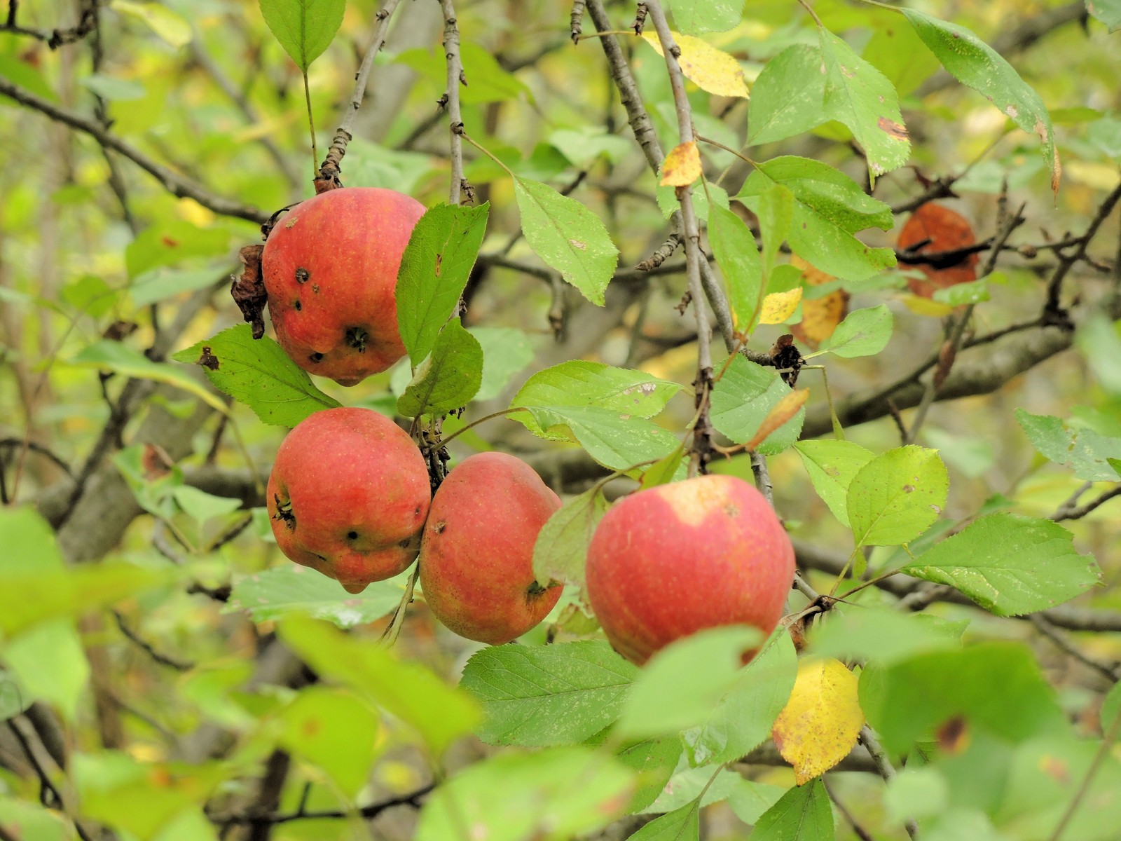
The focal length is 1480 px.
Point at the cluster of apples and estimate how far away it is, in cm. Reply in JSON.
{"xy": [491, 493], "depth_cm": 51.2}
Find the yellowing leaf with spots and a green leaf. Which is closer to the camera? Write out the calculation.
Yellowing leaf with spots: at (818, 719), depth ≈ 53.0 cm
Green leaf: at (963, 693), depth ≈ 36.7 cm
Compare the depths: 36.7 < 53.0
Closer: green leaf
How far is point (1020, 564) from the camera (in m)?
0.53
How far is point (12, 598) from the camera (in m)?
0.33
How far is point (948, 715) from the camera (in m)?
0.37
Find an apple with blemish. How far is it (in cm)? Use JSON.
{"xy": [687, 563], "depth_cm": 42.1}
